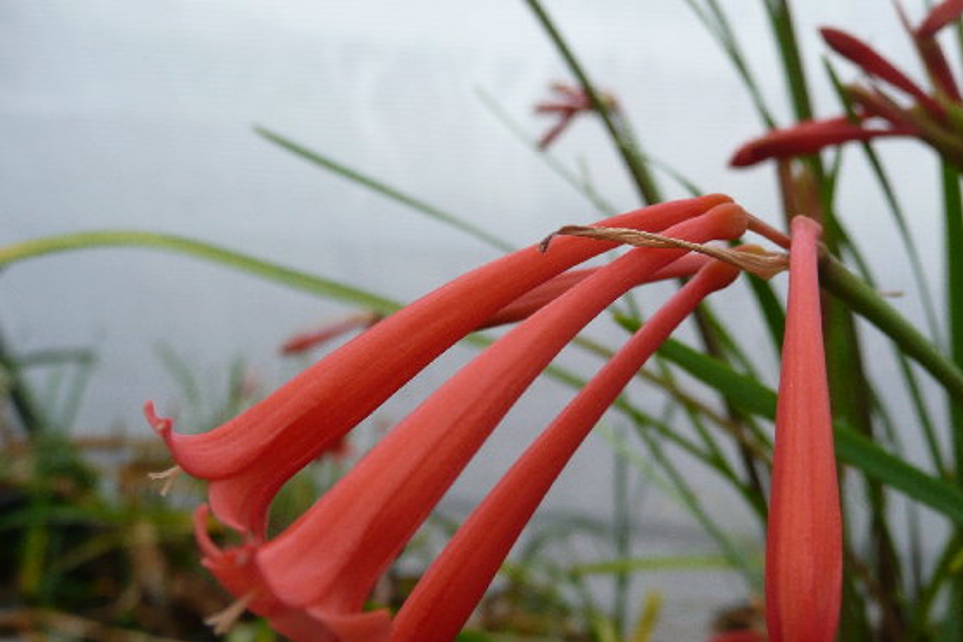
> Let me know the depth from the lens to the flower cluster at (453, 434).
12.6cm
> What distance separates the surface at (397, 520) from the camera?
12.6cm
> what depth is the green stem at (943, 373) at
15.4cm
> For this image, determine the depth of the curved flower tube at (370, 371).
13.1cm
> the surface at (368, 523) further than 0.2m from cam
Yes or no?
No
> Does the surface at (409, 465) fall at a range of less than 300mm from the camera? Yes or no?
Yes
